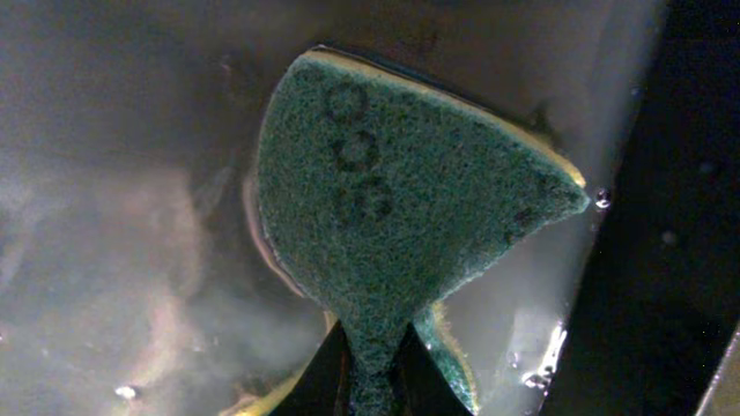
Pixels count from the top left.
- Give me the range from the camera to the spot at pixel <434, 275>.
Options: 0.011m | 0.043m | 0.085m | 0.021m
- 0.085m
- Please report the distance between the lens and the spot at pixel <67, 38>.
Options: 0.330m | 0.083m | 0.166m | 0.042m
- 0.083m
- What's the distance from my viewpoint to the spot at pixel <349, 312>?
Options: 0.083m | 0.034m | 0.053m
- 0.083m
